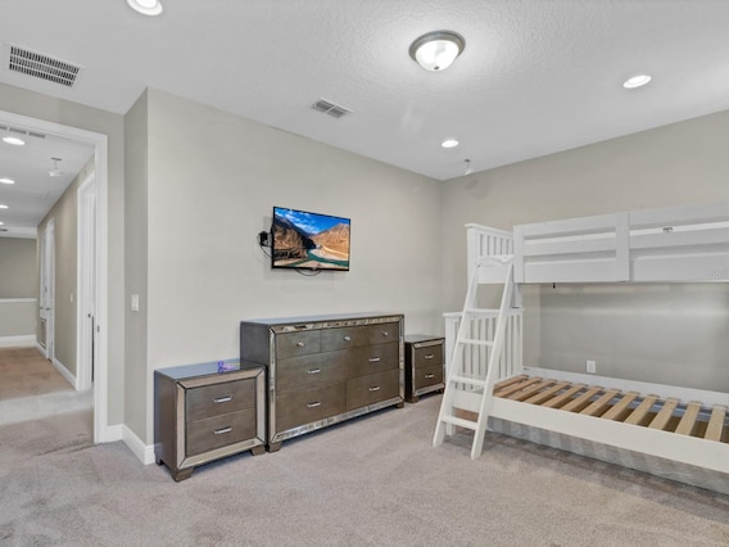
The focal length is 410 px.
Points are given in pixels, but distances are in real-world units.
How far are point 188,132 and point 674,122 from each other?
13.4ft

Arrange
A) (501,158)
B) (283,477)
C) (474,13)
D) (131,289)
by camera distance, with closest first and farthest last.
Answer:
(474,13) → (283,477) → (131,289) → (501,158)

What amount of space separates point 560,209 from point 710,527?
302cm

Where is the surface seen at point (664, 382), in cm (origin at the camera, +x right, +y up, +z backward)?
(262, -95, -370)

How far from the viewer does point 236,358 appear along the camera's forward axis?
3.23 meters

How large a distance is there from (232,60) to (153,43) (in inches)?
17.9

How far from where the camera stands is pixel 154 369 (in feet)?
9.16

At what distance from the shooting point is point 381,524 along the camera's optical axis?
2.07 metres

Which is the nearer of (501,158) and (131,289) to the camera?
(131,289)

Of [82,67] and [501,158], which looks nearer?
[82,67]

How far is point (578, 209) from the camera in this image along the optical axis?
4.28 m

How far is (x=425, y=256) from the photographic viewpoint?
5217 mm

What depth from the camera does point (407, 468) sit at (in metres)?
2.71

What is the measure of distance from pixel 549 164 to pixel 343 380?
3165 millimetres

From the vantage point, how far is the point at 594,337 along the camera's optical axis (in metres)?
4.09

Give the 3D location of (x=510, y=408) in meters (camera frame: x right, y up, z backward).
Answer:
(1.02, -0.96, -2.93)

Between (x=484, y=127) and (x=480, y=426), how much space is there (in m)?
2.54

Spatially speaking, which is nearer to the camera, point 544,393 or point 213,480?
point 213,480

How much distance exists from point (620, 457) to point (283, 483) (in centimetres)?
226

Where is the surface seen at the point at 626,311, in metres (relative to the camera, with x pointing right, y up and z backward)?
(2.43, -0.35, -3.91)

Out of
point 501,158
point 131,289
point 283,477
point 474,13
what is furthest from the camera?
point 501,158

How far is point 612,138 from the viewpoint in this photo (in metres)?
4.02

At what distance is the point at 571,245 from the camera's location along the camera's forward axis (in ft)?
9.18
